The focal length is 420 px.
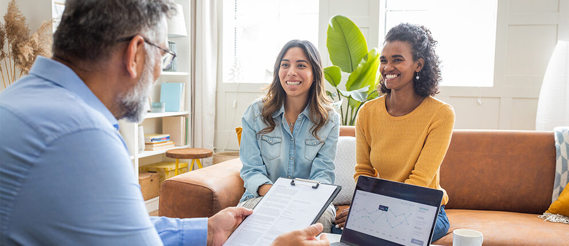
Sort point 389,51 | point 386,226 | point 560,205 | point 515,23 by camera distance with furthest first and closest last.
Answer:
point 515,23, point 560,205, point 389,51, point 386,226

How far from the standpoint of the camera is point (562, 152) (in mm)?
2189

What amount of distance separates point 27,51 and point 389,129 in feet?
6.84

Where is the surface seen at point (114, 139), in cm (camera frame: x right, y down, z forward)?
(-27, 3, 67)

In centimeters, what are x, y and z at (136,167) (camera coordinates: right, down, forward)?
(-116, 35, 328)

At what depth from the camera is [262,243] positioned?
43.3 inches

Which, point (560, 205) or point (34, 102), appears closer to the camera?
point (34, 102)

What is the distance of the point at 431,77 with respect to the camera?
1.75 meters

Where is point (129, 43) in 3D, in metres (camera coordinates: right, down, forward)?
(-0.28, -0.14, 0.75)

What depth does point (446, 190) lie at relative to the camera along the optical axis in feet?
7.52

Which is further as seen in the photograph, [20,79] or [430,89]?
[430,89]

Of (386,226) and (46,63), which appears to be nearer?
(46,63)

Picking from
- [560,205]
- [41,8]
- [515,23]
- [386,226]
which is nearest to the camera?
[386,226]

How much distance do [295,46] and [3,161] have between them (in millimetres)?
1565

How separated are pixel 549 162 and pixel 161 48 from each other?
2196 mm

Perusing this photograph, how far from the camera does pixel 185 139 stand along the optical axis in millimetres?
4012

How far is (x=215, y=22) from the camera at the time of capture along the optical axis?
4.11 meters

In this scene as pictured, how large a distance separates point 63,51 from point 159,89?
10.9ft

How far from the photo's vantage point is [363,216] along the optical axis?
1261 millimetres

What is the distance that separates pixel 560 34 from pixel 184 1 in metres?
3.14

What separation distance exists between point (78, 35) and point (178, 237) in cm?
56

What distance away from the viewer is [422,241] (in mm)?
1135

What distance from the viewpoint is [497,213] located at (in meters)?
2.17
